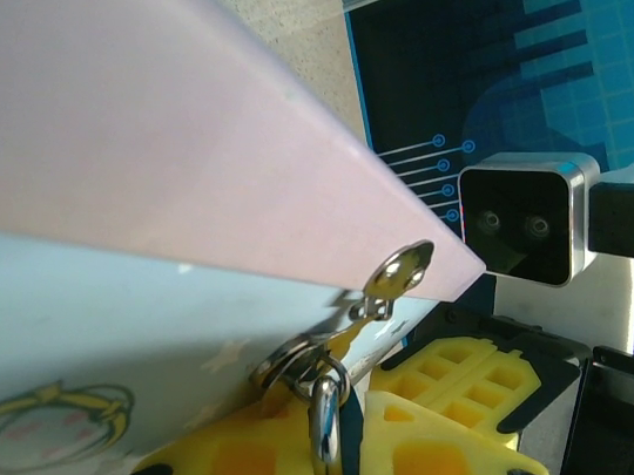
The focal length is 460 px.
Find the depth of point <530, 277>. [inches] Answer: 6.3
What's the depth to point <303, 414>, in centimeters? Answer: 7.8
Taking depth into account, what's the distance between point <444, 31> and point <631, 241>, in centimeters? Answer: 60.5
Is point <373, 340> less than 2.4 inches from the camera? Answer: No
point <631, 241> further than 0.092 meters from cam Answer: Yes
